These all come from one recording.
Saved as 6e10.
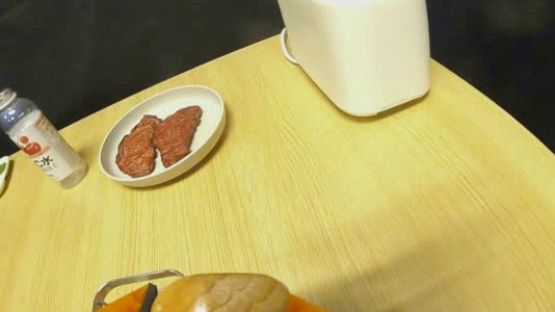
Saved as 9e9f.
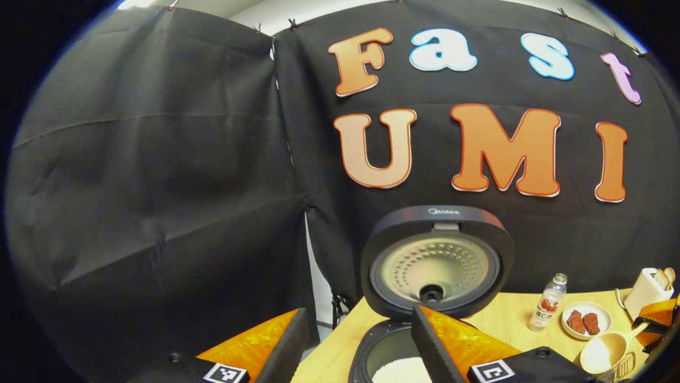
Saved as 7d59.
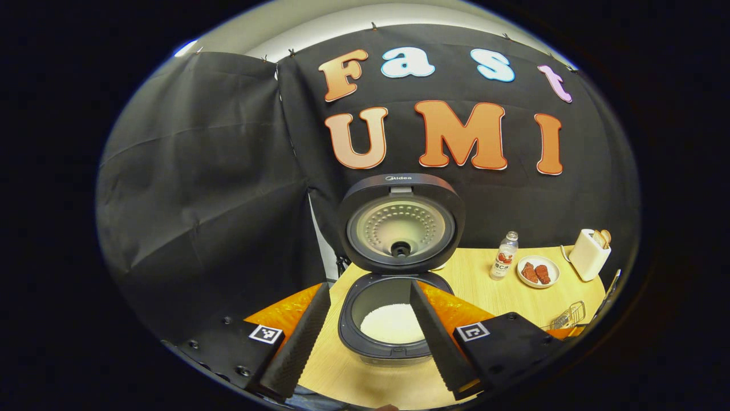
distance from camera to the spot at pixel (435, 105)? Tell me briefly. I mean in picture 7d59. Approximately 57.7 centimeters.
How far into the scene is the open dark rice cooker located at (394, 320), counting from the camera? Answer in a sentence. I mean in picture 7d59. The camera is 36.5 centimeters from the open dark rice cooker located at (394, 320).
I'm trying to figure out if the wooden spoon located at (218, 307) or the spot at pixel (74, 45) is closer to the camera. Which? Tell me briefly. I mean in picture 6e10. The wooden spoon located at (218, 307), it seems.
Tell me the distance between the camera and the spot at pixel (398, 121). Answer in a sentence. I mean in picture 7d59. It's about 68.1 centimeters away.
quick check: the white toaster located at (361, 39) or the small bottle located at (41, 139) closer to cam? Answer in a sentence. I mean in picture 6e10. The closer one is the white toaster.
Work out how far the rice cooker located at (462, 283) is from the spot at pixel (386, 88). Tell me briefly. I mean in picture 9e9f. Roughly 78.6 centimeters.
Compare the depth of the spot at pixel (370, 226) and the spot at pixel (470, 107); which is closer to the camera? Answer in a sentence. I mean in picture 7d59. The spot at pixel (370, 226) is in front.
